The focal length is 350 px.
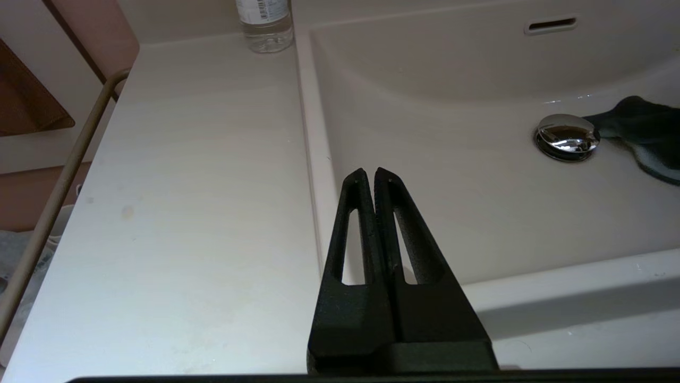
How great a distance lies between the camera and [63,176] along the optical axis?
38.5 centimetres

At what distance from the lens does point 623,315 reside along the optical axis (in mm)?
236

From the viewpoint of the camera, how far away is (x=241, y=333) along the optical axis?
23.9 centimetres

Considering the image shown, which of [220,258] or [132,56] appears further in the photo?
[132,56]

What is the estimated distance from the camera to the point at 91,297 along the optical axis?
0.863 feet

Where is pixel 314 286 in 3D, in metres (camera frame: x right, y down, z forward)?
(-0.019, 0.067, 0.257)

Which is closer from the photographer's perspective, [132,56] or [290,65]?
[290,65]

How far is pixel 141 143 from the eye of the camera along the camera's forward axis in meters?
0.362

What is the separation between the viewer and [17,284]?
0.325 meters

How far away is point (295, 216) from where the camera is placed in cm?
29.6

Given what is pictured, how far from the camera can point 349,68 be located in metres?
0.409

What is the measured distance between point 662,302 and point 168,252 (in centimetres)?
36.1

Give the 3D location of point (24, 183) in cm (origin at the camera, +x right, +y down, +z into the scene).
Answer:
(-61.8, -2.4, 66.4)

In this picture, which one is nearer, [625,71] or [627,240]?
[627,240]

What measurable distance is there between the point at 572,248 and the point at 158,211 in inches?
15.51

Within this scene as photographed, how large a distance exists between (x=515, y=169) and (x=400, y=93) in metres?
0.165

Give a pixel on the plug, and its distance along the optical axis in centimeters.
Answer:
(568, 138), 40.8 centimeters

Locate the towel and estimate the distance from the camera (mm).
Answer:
[645, 139], 390 mm

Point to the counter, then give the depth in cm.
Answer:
(186,186), 32.4 cm

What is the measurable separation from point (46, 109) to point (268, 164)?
1.501 feet
